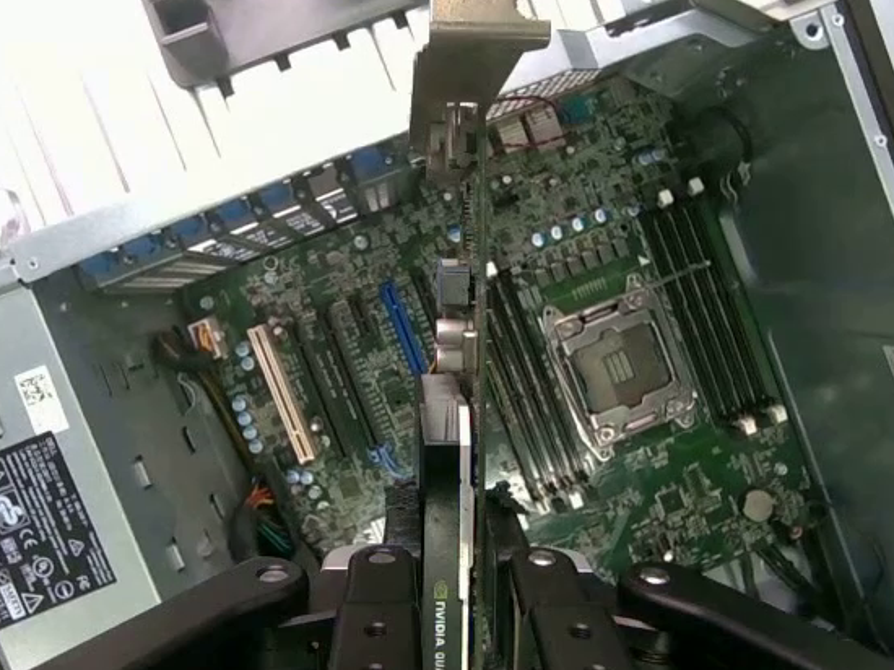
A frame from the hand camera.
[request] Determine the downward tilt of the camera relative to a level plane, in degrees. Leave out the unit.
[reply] 85
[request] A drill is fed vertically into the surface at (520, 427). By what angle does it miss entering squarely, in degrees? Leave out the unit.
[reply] 3
